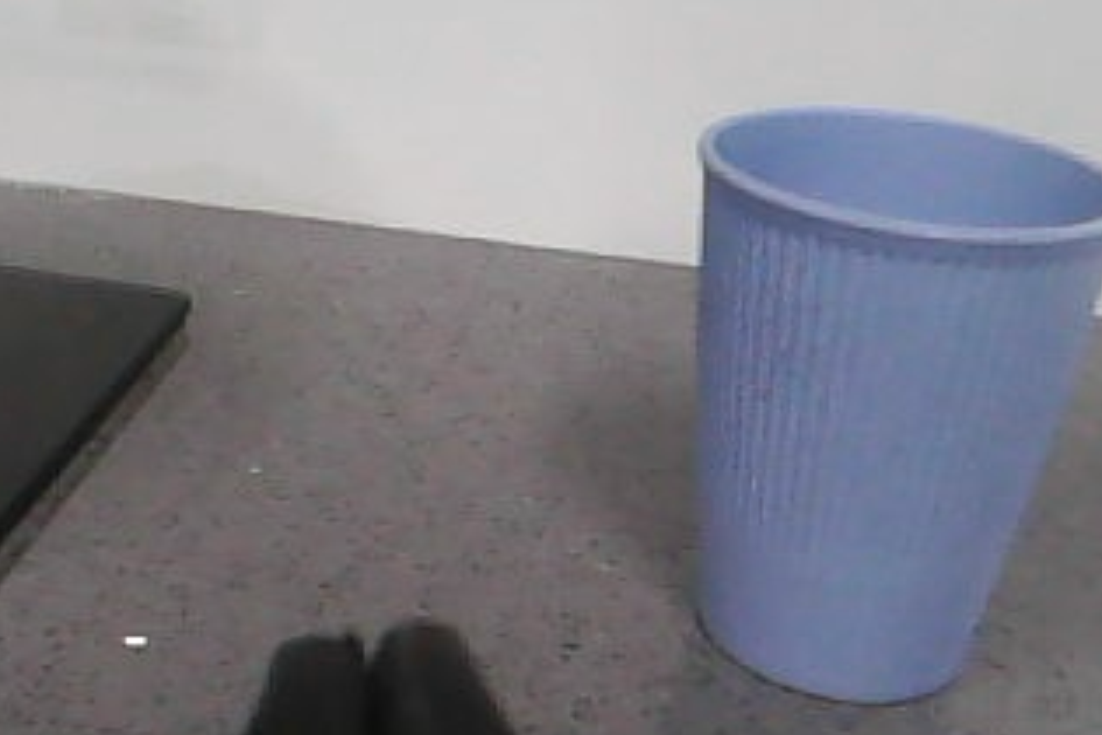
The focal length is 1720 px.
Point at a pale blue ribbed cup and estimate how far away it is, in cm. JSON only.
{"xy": [893, 404], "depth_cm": 31.3}
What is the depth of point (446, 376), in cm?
49.2
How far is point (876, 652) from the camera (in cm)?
34.2
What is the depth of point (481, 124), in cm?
58.9
